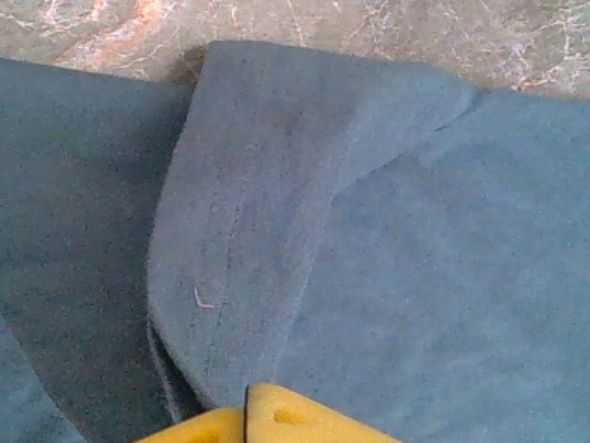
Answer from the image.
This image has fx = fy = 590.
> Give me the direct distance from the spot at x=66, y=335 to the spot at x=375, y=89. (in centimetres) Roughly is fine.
Around 13 cm.
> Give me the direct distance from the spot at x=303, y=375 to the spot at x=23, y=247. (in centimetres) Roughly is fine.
Around 11 cm.
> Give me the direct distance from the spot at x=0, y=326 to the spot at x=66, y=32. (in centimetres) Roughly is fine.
Around 9 cm.
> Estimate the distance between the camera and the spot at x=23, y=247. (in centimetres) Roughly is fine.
Around 17 cm.
